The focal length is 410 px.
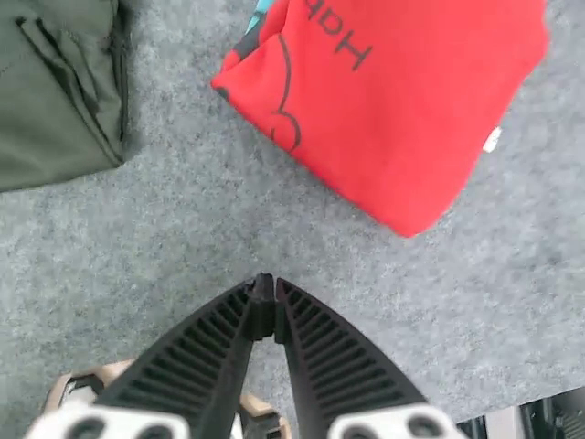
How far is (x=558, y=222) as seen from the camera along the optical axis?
290mm

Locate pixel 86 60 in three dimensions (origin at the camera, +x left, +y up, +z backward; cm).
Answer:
(11.0, 8.4, -22.5)

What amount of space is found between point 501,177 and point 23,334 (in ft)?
1.008

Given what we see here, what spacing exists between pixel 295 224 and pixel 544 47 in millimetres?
178

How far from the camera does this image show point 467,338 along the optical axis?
0.281 metres

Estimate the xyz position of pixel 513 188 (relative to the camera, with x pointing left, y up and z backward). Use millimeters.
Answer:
(-152, 18, -282)

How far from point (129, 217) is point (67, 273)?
0.045 metres

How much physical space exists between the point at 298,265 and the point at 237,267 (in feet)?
0.124

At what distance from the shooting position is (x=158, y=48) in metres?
0.232

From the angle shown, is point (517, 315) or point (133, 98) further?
point (517, 315)

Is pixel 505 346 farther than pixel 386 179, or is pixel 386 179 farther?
pixel 505 346

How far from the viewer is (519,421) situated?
2.808 ft

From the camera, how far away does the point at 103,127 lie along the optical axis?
8.99 inches

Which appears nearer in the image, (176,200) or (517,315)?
(176,200)

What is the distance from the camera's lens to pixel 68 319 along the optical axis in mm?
232

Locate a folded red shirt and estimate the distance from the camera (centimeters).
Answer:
(392, 101), 22.7 centimeters

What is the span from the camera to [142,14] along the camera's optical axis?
229mm

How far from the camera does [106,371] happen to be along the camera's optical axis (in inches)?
9.40
